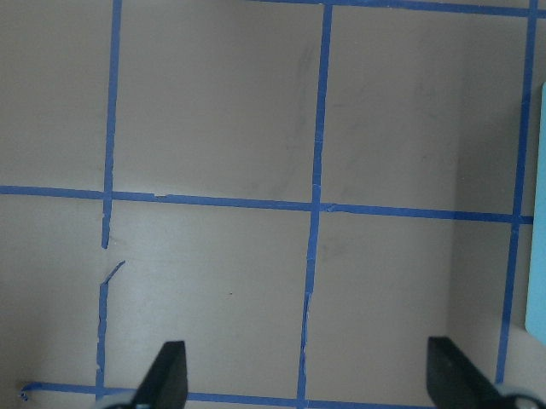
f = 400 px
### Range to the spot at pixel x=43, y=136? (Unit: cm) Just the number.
46.7

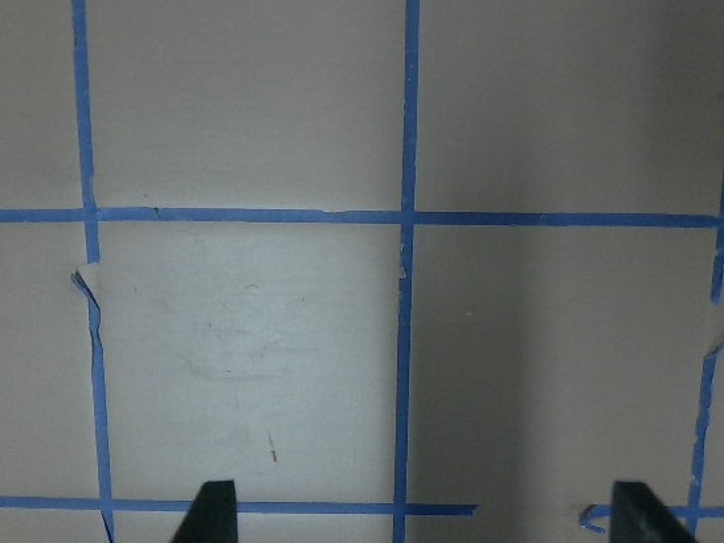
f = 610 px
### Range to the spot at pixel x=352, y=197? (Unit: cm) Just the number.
46.6

